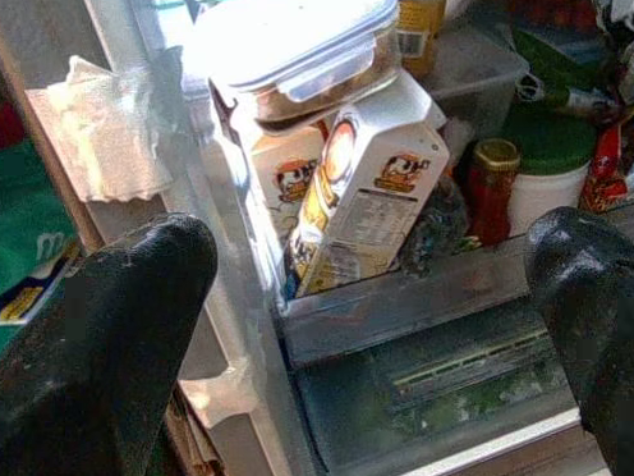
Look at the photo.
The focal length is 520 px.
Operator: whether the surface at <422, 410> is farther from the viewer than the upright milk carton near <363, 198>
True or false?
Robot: true
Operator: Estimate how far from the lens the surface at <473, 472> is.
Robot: 46.2 cm
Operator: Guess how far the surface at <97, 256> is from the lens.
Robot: 7.8 cm
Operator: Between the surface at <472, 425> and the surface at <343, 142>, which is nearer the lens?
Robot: the surface at <343, 142>
